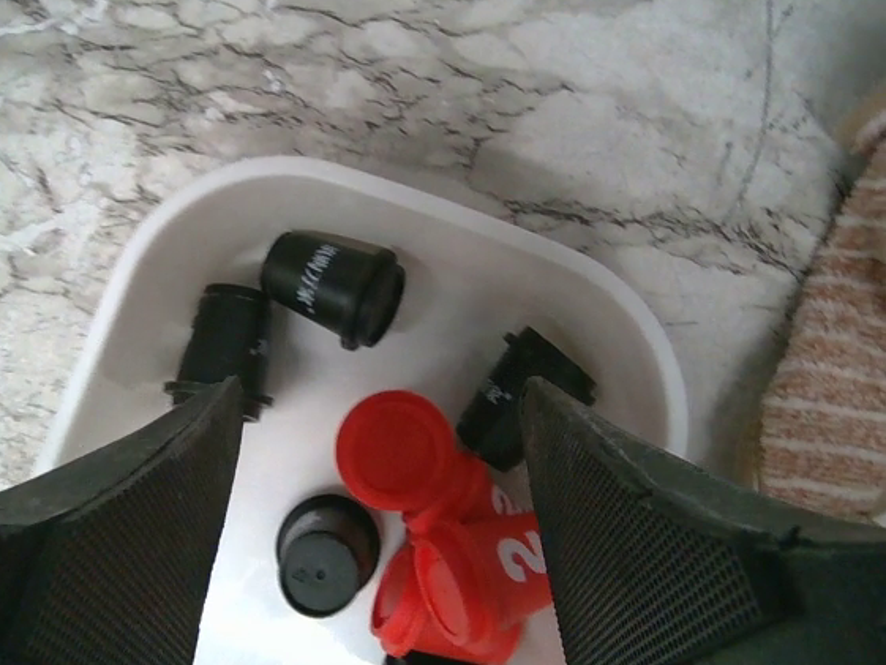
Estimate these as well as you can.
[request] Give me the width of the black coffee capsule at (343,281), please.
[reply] Probably around 1.2 in.
